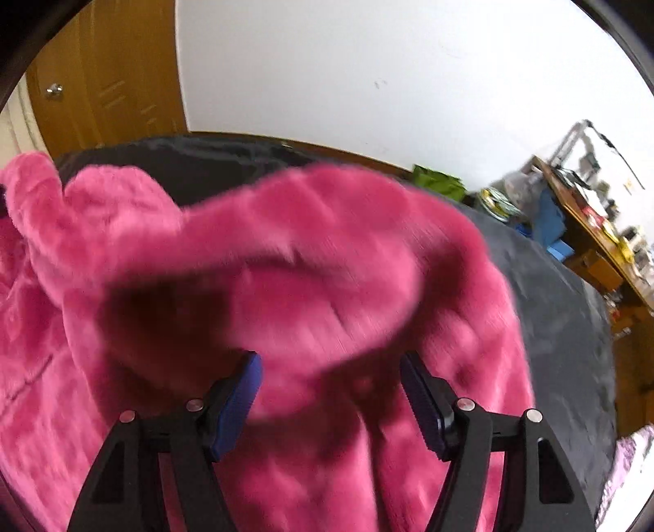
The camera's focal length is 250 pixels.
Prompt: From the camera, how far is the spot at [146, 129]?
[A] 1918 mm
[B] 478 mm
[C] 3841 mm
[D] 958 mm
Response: [D]

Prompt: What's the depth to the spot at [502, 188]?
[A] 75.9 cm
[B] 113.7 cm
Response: [B]

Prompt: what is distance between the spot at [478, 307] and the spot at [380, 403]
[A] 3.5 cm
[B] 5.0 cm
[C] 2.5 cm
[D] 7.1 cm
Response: [D]

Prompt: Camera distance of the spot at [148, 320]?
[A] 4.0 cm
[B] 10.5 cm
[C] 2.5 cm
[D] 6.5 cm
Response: [B]

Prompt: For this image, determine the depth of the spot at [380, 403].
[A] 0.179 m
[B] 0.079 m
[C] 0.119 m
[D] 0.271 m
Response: [C]

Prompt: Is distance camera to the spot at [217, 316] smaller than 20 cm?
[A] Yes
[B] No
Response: [A]

